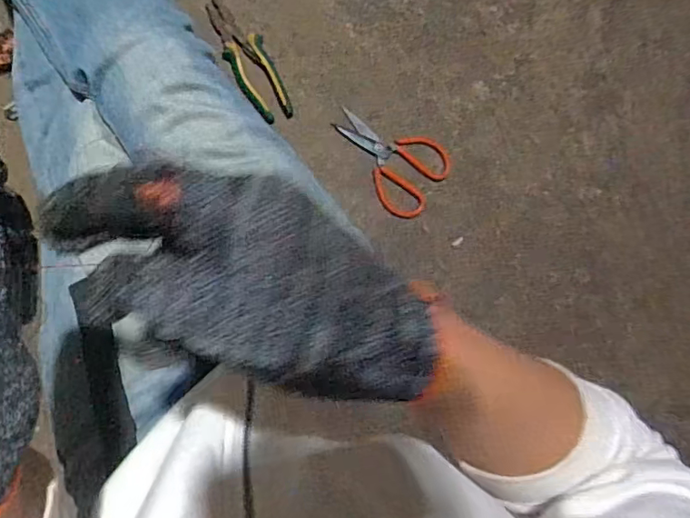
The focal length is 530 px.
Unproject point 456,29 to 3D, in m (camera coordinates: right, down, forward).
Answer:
(0.167, -0.352, 0.793)

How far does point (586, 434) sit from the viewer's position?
11.84 inches

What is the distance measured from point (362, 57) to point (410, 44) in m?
0.08

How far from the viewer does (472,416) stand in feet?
1.08

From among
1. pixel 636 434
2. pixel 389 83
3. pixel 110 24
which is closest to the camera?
pixel 636 434

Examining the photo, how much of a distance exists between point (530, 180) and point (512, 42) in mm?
214

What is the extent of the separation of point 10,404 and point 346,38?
2.288 ft

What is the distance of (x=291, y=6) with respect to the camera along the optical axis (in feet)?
2.43

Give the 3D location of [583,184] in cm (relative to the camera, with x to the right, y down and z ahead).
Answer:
(36.5, -12.0, 85.4)

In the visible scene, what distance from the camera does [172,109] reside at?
1.509 feet

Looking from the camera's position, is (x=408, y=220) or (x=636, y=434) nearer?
(x=636, y=434)

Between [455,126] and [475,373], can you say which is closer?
[475,373]

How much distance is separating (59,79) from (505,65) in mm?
631

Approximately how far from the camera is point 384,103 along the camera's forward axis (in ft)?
2.57

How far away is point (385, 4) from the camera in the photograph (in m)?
0.76

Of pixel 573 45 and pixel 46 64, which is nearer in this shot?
pixel 46 64

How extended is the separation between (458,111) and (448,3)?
0.535 feet

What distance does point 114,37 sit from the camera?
1.519ft

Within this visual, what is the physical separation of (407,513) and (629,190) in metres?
0.83

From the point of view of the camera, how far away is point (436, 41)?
0.79 metres

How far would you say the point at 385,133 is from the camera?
2.588ft

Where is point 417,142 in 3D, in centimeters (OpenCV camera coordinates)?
(10.7, -18.1, 80.3)

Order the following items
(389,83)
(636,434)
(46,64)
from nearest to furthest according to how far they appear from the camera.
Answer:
(636,434)
(46,64)
(389,83)
